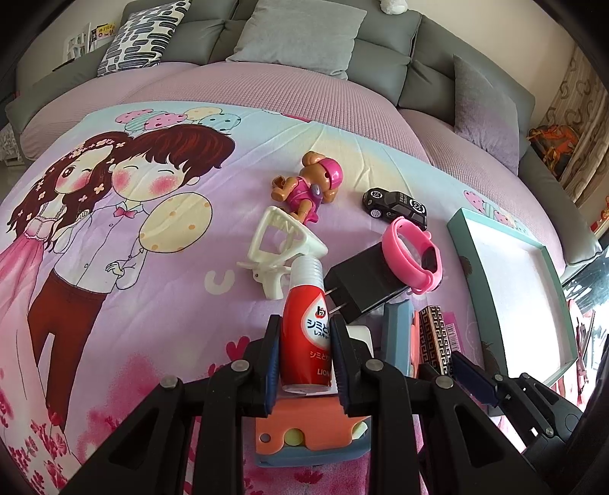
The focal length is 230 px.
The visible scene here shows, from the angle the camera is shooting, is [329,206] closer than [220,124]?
Yes

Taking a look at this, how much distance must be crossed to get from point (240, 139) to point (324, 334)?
0.24 m

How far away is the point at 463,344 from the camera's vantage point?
0.16 metres

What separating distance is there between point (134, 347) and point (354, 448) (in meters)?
0.14

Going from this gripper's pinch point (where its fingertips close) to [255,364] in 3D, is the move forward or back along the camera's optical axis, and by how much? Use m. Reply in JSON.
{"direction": "back", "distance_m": 0.049}

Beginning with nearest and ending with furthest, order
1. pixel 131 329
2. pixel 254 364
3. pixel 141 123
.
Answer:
1. pixel 254 364
2. pixel 131 329
3. pixel 141 123

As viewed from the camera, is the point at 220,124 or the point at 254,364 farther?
the point at 220,124

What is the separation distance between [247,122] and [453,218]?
0.954ft

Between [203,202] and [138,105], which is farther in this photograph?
[138,105]

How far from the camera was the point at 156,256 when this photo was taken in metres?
0.15

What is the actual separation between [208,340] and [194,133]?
0.791 feet

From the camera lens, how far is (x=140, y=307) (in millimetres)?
125

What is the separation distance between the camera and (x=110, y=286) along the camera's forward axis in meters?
0.12

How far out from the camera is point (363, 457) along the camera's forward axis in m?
0.10

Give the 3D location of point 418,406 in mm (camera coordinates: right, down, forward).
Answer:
(40, 50, 63)

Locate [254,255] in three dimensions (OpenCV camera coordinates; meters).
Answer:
(-0.027, -0.004, 0.130)

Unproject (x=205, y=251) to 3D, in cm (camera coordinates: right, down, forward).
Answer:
(-7.2, -0.8, 16.0)

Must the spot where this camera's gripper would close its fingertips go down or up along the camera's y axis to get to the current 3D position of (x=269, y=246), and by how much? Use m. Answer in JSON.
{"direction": "up", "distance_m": 0.046}

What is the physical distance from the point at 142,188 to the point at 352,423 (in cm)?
25.1

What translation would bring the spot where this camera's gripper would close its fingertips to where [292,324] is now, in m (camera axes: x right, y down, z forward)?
(-0.005, -0.006, -0.025)

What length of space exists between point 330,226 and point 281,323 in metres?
0.11

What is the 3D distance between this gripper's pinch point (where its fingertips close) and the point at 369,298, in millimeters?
46

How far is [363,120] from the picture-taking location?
0.39 m

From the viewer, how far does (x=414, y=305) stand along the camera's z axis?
17.6cm

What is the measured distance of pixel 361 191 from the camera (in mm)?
237

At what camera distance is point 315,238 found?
131mm

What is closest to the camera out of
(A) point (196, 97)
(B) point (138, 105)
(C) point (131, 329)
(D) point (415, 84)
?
(C) point (131, 329)
